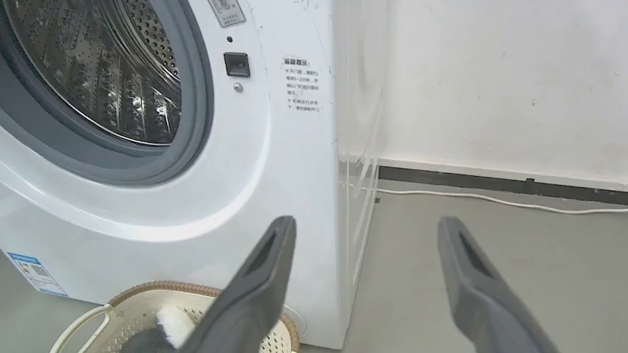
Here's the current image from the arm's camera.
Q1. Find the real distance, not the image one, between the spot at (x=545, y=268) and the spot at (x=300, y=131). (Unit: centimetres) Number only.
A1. 66.0

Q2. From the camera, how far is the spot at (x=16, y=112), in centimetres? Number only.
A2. 49.4

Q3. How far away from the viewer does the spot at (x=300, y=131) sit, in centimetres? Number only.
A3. 35.2

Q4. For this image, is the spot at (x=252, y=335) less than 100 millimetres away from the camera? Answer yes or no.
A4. yes

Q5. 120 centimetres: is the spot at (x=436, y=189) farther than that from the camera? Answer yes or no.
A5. no

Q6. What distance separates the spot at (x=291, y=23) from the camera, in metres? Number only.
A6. 0.298

